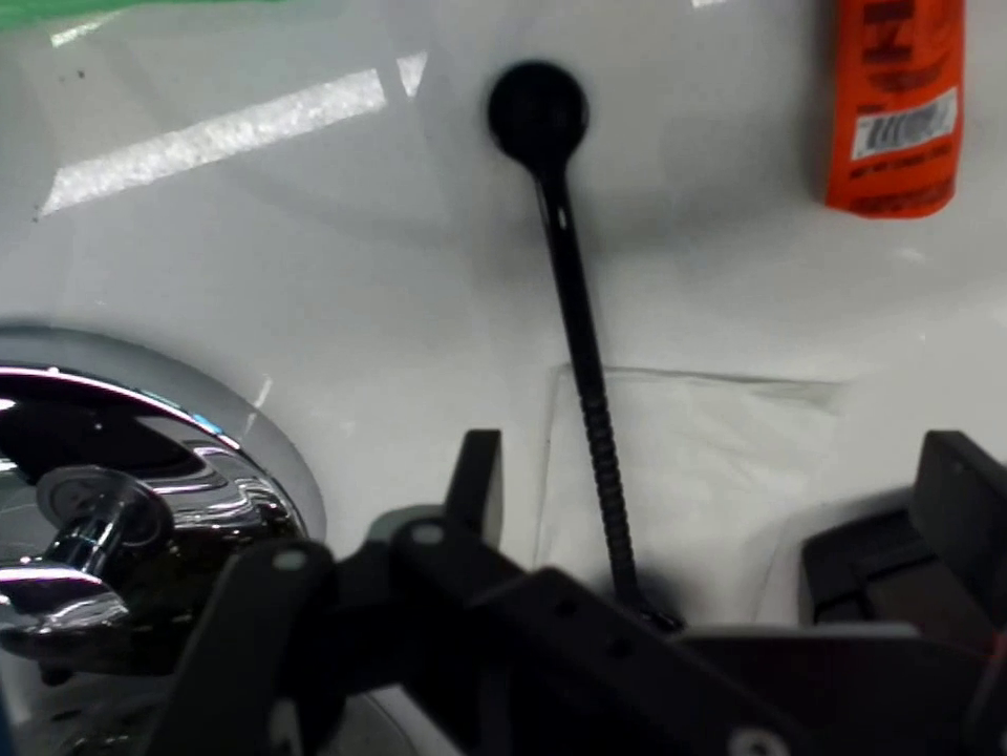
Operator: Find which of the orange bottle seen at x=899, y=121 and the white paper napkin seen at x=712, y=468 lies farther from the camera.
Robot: The white paper napkin.
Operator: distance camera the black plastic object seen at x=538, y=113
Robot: ~164 mm.
